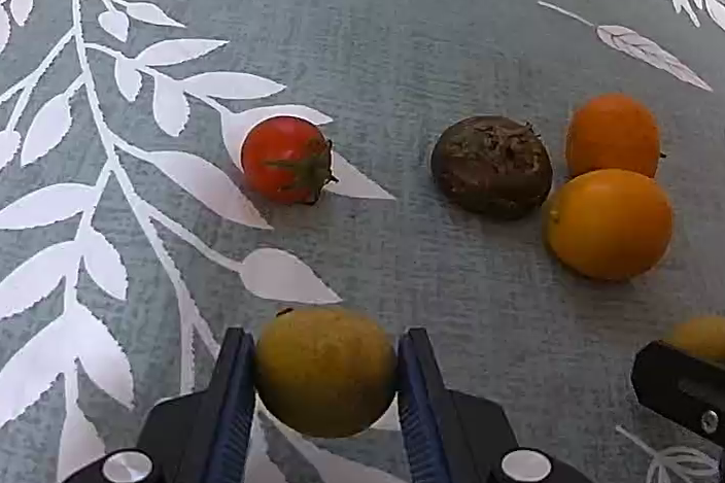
### Would a robot be mistaken if it reported that the small tomato near 284,150 appears left of the dark fruit near 490,164 in the camera image?
[1] yes
[2] no
[2]

### If a grayscale depth render shows close things white and distant things black, which would be whiter, the green-brown round fruit near 324,369 or the dark fruit near 490,164?
[1] the green-brown round fruit
[2] the dark fruit
[1]

### Which word wrongly describes where the small tomato near 284,150 is relative to the dark fruit near 490,164, left or right?
[1] left
[2] right
[2]

### Subtracting the camera distance of the green-brown round fruit near 324,369 from that of the dark fruit near 490,164, is the result positive or negative?
[1] negative
[2] positive
[2]

